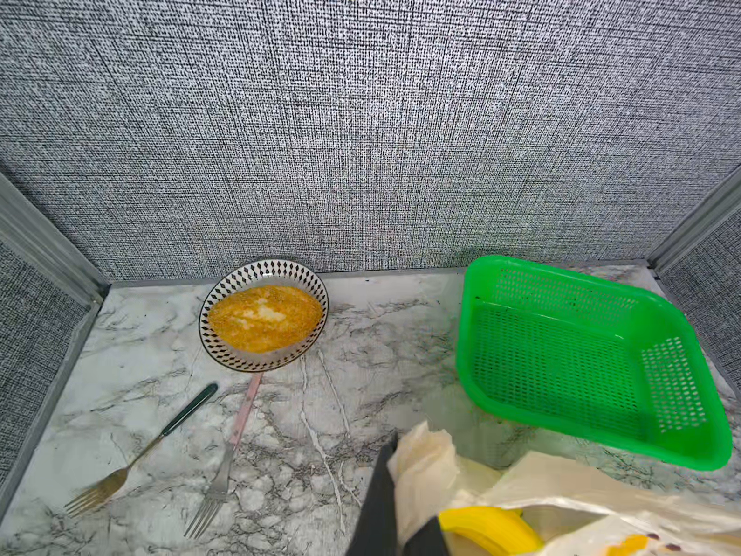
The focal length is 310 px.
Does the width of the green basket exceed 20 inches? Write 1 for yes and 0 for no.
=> 0
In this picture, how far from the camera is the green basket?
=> 22.1 inches
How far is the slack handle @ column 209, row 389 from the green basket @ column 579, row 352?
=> 24.3 inches
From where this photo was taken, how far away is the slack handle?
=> 18.4 inches
